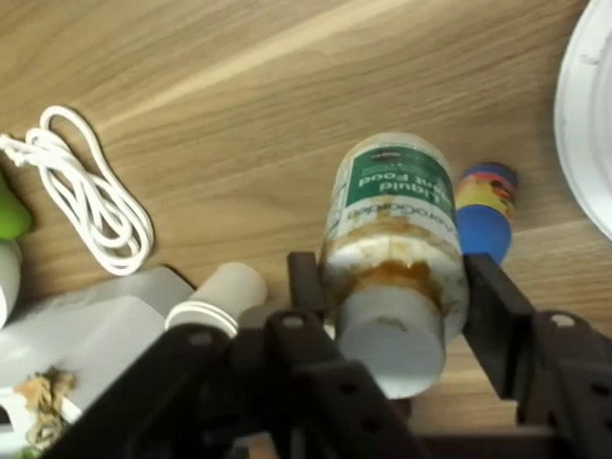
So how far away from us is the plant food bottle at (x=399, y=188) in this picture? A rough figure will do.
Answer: About 178 mm from the camera.
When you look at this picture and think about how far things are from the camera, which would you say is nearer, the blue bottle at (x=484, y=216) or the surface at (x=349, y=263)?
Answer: That would be the surface at (x=349, y=263).
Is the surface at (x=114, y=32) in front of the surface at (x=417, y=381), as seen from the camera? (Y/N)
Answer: N
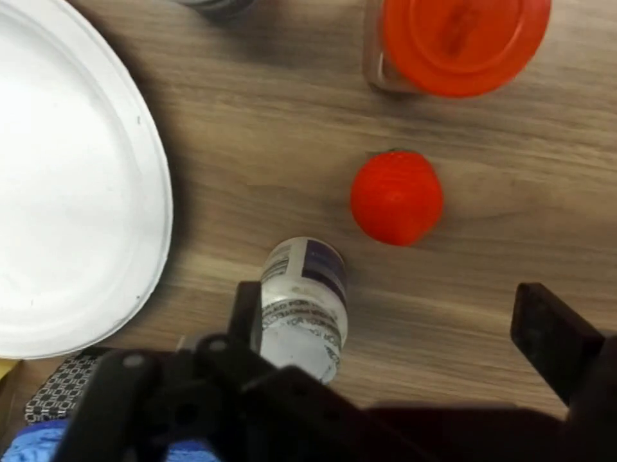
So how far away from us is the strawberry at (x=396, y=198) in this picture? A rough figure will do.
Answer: About 207 mm from the camera.
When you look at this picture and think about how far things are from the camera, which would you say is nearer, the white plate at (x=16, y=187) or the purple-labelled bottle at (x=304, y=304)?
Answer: That would be the purple-labelled bottle.
